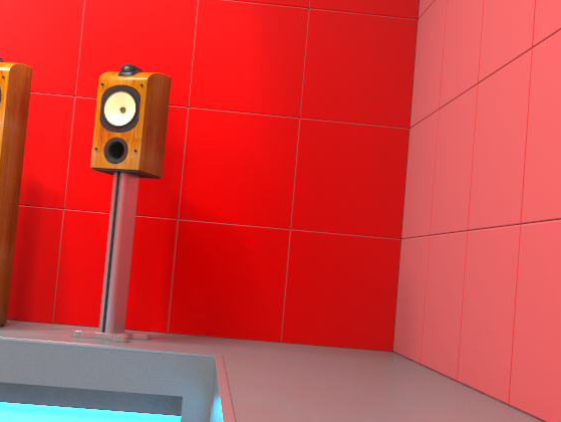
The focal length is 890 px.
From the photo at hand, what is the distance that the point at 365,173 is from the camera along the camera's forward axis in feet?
13.1

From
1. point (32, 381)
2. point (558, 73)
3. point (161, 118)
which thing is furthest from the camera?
point (161, 118)

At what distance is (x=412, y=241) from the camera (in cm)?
376

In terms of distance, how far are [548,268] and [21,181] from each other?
2422 millimetres

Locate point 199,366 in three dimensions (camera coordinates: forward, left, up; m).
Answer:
(3.10, 0.28, -0.54)

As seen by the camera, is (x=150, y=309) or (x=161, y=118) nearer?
(x=161, y=118)

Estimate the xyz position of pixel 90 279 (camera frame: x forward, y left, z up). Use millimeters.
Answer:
(3862, 828, -300)

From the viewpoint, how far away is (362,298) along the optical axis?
3.96 m

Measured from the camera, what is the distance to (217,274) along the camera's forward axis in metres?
3.91

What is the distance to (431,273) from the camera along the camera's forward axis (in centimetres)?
342

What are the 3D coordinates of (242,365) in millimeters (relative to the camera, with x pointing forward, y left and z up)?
(2877, 124, -498)

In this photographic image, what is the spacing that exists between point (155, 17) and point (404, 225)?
4.74 feet

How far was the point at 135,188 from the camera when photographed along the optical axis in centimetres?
348

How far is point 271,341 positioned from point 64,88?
144 cm

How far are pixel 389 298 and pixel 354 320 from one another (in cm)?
18

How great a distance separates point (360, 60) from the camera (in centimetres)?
402

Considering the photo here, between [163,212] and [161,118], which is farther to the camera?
[163,212]

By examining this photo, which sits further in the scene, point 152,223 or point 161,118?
point 152,223

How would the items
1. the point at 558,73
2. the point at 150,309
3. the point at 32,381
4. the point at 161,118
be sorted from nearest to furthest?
the point at 558,73, the point at 32,381, the point at 161,118, the point at 150,309

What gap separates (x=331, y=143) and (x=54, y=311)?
1.43 meters

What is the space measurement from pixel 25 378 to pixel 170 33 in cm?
169

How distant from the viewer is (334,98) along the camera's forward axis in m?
4.00

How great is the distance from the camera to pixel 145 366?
10.1 feet
